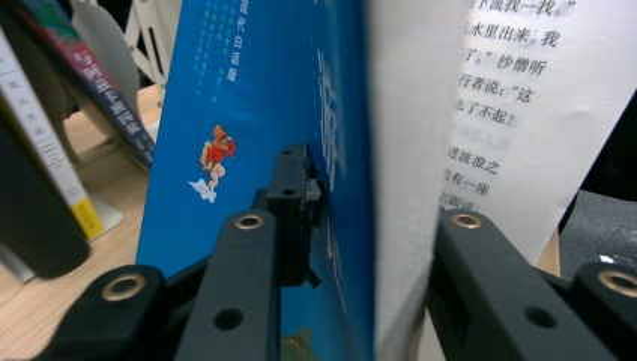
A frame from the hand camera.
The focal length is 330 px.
the depth at pixel <119, 131>, in millimetres?
Answer: 268
In this photo, does pixel <571, 265> lie less than 730 mm from the point the shot was taken from? (Y/N)
Answer: N
closer one? pixel <576, 230> / pixel <107, 66>
Answer: pixel <107, 66>
Depth-wise, pixel <146, 100> or pixel <72, 199>: which comes first?
Answer: pixel <72, 199>
